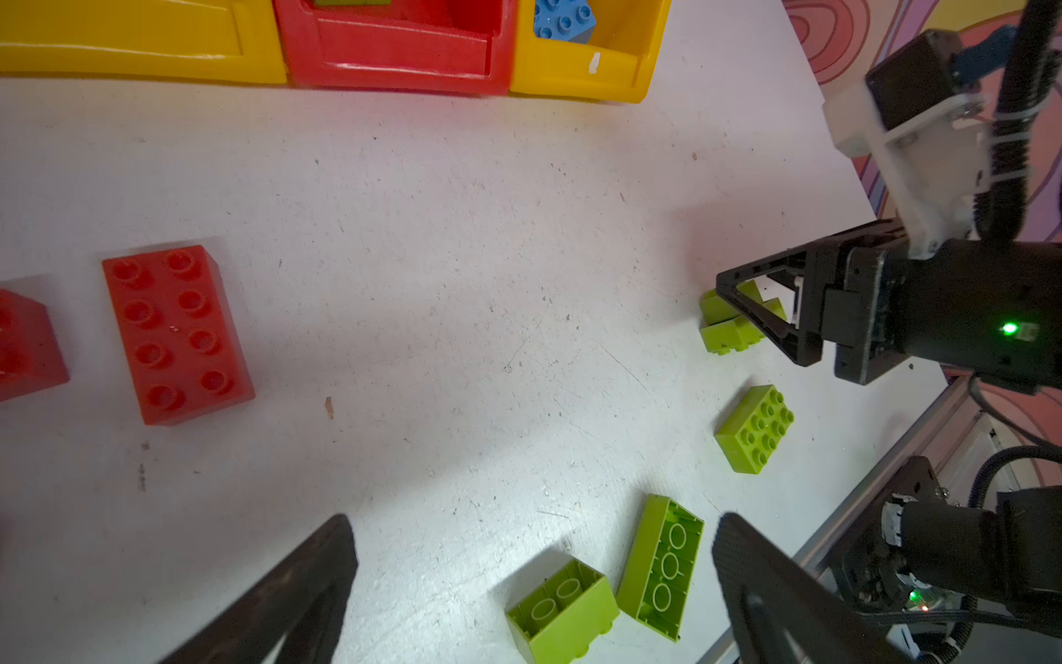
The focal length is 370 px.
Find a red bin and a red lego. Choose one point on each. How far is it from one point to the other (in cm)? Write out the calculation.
Red bin: pixel (411, 45), depth: about 19.9 cm
Red lego: pixel (167, 296), depth: about 15.2 cm
Gap in the image plane: about 15.4 cm
Depth gap = 19.9 - 15.2 = 4.7 cm
Total distance = sqrt(gap in the image plane^2 + depth gap^2) = sqrt(15.4^2 + 4.7^2) = 16.1 cm
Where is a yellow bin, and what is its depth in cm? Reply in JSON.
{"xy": [606, 67], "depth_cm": 26.4}
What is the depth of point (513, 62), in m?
0.228
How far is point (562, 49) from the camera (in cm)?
24.0
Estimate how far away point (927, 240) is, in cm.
17.8
